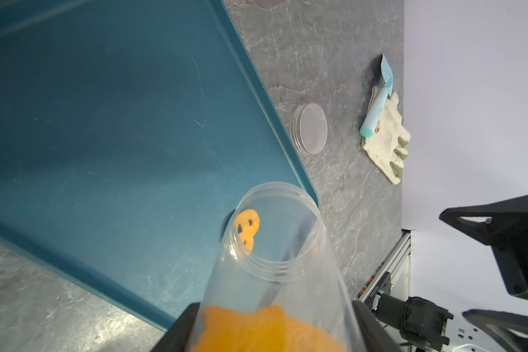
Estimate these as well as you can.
1. How far above or below the gripper's pointing line does the blue tray at column 121, row 133 sit in the in-hand camera?
A) down 53 mm
B) up 53 mm
B
2. Looking at the image, does the blue tray at column 121, row 133 sit to the right of the end effector?
A) No
B) Yes
A
3. how far forward must the claw go to be level with the blue tray at column 121, row 133
A) 95 mm
B) 44 mm
C) 206 mm
A
